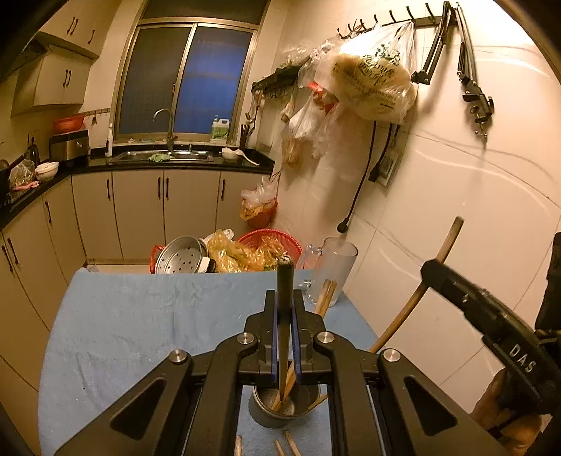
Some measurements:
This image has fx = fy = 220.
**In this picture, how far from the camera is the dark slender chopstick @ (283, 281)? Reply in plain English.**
Its depth is about 96 millimetres.

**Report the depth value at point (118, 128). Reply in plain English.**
1292 millimetres.

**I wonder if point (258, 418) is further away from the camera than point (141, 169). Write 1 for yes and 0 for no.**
0

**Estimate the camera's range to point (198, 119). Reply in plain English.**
Somewhere near 1540 millimetres.

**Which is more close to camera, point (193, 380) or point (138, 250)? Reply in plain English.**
I'd say point (193, 380).

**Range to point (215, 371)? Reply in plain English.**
Point (215, 371) sits about 61 millimetres away.

